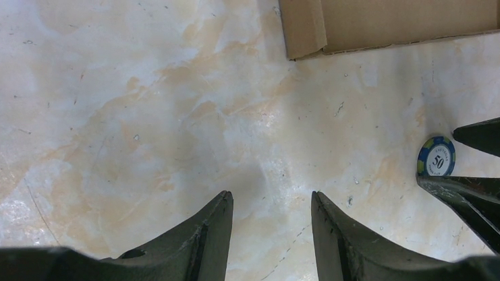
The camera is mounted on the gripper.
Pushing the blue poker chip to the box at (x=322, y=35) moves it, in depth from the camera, closer
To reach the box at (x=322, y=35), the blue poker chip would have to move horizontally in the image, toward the left.
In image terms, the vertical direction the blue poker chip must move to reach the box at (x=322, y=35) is up.
